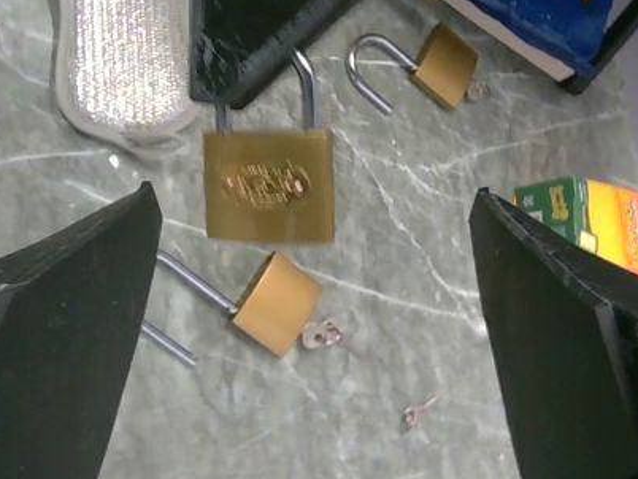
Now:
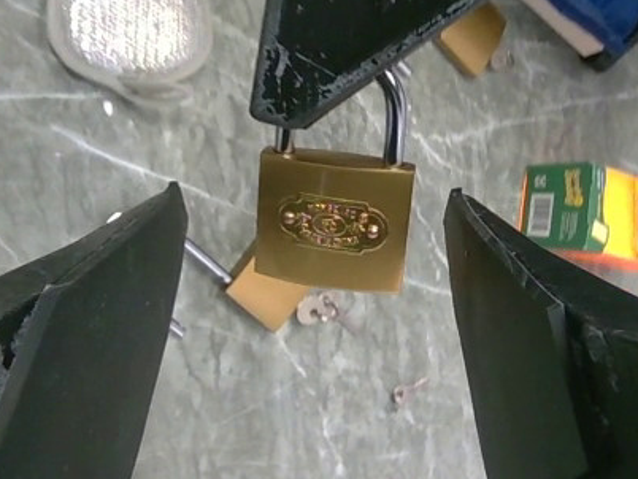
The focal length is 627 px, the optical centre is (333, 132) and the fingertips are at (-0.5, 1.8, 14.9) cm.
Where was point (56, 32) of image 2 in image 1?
[64, 98]
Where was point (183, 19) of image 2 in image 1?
[175, 77]
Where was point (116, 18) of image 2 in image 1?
[116, 81]
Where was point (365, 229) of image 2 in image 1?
[291, 186]
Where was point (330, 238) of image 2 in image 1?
[263, 198]
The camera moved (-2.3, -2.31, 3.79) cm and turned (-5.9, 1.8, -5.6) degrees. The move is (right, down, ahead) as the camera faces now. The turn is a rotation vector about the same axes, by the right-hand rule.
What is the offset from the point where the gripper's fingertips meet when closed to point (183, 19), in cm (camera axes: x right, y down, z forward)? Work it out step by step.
Same point in image 1: (175, 77)
Lens distortion: small
Corrected for the turn = (175, 77) rotated by (5.9, -1.8, 5.6) degrees = (161, -6)
Parallax in y = -6 - 19 = -25 px
Pixels from centre = -6 - 132 = -138 px
Depth = (focal length × move down - pixels from centre × move ahead) / parallax = (627 × (-2.31) - (-138) × 3.79) / (-25) = (-1448.37 - (-523.02)) / (-25) = -925.35 / (-25) = 37.0 cm
Right of the camera = (x - centre x) × depth / focal length = (183 - 333) × 37.0 / 627 = -8.9 cm
Down from the camera = (y - centre y) × depth / focal length = (19 - 132) × 37.0 / 627 = -6.7 cm
From the fingertips = (right, down, depth) - fingertips = (-8.9, -6.7, 37.0) - (-0.5, 1.8, 14.9) = (-8.4, -8.5, 22.1) cm
Between the fingers? no
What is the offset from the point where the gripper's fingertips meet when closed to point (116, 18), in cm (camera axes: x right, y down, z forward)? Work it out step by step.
Same point in image 1: (116, 81)
Lens distortion: small
Corrected for the turn = (116, 81) rotated by (5.9, -1.8, 5.6) degrees = (100, -8)
Parallax in y = -8 - 18 = -26 px
Pixels from centre = -8 - 132 = -140 px
Depth = (focal length × move down - pixels from centre × move ahead) / parallax = (627 × (-2.31) - (-140) × 3.79) / (-26) = (-1448.37 - (-530.6)) / (-26) = -917.77 / (-26) = 35.3 cm
Right of the camera = (x - centre x) × depth / focal length = (116 - 333) × 35.3 / 627 = -12.2 cm
Down from the camera = (y - centre y) × depth / focal length = (18 - 132) × 35.3 / 627 = -6.4 cm
From the fingertips = (right, down, depth) - fingertips = (-12.2, -6.4, 35.3) - (-0.5, 1.8, 14.9) = (-11.7, -8.2, 20.4) cm
Between the fingers? no
